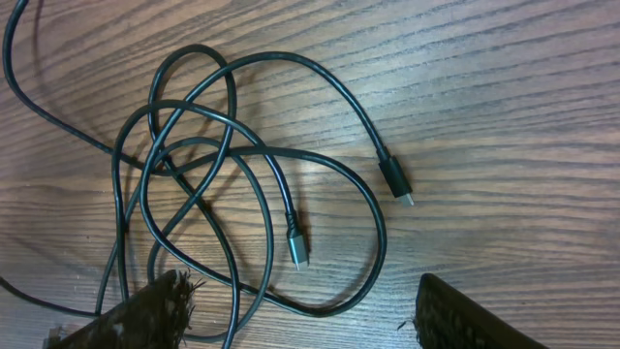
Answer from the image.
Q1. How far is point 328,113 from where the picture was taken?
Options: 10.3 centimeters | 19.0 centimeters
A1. 19.0 centimeters

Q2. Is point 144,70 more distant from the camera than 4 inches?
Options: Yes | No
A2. Yes

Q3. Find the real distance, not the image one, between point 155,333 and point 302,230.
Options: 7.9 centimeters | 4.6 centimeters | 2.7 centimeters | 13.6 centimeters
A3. 13.6 centimeters

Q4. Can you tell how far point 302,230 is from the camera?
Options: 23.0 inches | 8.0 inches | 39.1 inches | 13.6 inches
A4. 8.0 inches

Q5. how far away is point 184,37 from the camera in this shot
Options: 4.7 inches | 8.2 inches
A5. 8.2 inches

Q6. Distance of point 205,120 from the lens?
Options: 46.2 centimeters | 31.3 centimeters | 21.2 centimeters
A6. 21.2 centimeters

